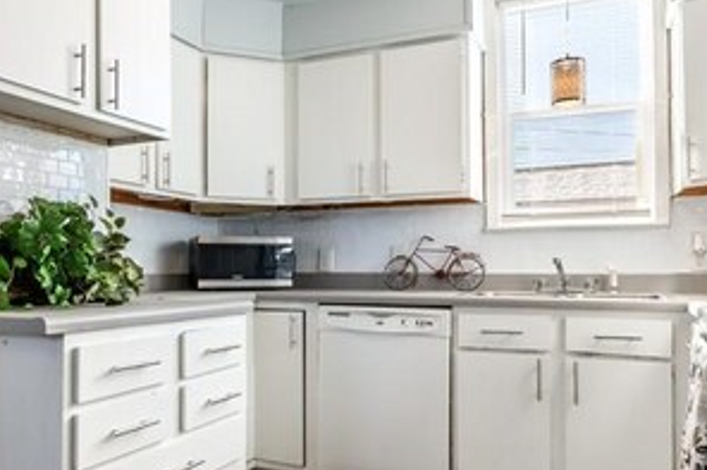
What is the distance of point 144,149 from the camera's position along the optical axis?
2.92 meters

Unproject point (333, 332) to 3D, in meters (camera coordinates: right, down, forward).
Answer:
(-0.10, 0.48, 2.96)

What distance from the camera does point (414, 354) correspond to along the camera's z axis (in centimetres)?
279

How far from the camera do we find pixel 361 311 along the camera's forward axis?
290cm

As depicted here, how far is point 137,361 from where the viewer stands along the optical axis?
171cm

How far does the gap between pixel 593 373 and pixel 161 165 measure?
2.19 m

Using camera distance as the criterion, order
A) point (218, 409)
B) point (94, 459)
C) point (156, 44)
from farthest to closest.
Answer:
point (156, 44) > point (218, 409) > point (94, 459)

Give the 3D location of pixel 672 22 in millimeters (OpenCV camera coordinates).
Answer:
(1445, -955, 2813)

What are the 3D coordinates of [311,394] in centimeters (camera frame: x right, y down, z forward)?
(-20, 79, 297)

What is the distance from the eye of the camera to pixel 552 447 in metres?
2.52

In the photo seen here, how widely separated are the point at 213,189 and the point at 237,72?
26.0 inches

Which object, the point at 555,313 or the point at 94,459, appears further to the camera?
the point at 555,313

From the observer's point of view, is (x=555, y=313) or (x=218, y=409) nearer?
(x=218, y=409)

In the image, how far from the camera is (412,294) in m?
2.84

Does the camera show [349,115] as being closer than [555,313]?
No

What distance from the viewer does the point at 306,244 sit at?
3.70m

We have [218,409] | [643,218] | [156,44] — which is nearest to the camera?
[218,409]

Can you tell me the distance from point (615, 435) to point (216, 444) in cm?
157

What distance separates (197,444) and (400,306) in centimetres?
120

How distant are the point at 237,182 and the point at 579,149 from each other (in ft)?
5.99

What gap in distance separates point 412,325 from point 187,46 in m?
1.85

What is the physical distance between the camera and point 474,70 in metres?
3.22

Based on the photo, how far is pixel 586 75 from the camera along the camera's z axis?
323cm
